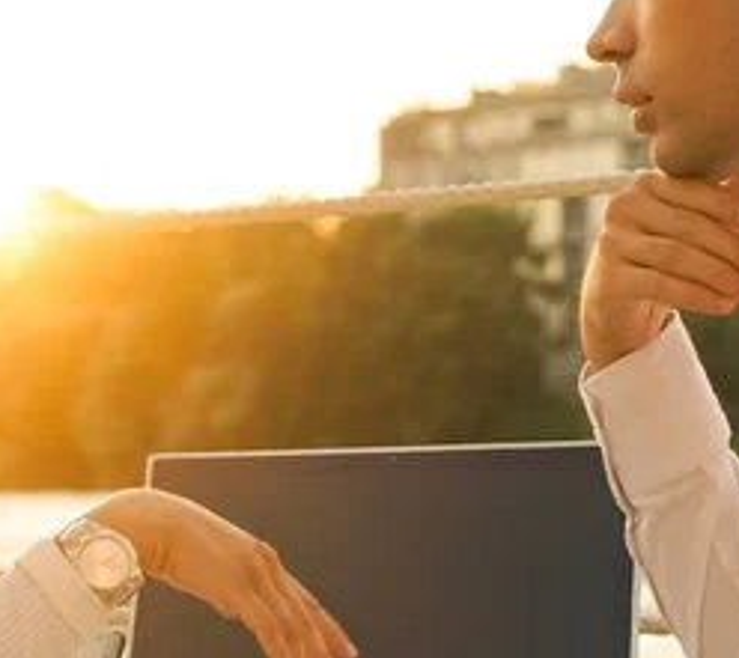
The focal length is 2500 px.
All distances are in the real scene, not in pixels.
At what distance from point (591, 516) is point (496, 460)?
102mm

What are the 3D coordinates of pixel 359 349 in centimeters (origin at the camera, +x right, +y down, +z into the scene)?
(-19, 38, 4534)

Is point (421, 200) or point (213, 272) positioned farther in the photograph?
point (213, 272)

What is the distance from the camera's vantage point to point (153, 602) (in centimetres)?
224

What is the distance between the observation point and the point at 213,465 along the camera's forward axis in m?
2.25

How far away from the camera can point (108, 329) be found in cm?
4448

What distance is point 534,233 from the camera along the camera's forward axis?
149 feet

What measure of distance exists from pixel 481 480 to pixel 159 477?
32cm

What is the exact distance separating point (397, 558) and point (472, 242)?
148 feet

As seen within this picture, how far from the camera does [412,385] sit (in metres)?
45.1

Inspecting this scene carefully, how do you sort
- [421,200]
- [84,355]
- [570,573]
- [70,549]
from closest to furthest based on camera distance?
[70,549] → [570,573] → [421,200] → [84,355]

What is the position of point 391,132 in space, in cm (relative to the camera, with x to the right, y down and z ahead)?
(48, -423, 5385)

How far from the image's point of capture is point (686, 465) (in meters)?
1.84

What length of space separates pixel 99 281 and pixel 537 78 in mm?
9422

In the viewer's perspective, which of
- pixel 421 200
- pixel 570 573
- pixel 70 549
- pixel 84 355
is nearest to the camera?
pixel 70 549

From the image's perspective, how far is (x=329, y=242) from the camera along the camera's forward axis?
5102 centimetres

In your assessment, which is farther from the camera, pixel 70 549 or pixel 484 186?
pixel 484 186

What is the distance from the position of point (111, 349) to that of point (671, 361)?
42330 mm

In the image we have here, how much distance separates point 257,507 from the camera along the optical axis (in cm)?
222

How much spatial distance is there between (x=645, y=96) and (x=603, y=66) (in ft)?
0.25

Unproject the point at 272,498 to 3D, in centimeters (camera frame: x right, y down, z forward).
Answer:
(-9, 15, 222)

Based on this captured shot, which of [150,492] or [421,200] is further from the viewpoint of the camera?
[421,200]

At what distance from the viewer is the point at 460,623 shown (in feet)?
6.95
